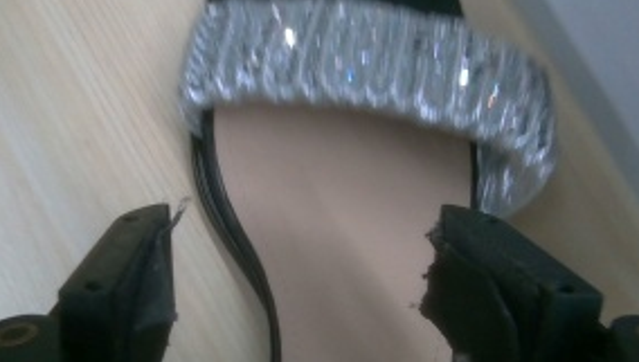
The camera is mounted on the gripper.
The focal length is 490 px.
Input: How far apart are the glittered strap @ x=365, y=59 and the spot at x=68, y=113 in real space, point to point in centimetres?
Output: 9.4 centimeters.
Input: Is the sandal @ x=345, y=261 less than 30 centimeters away from where the picture was taken?
Output: Yes.
Input: What's the length of the vector from the spot at x=608, y=3 to the sandal @ x=345, y=261 in centimetres?
Output: 11.9 centimeters.
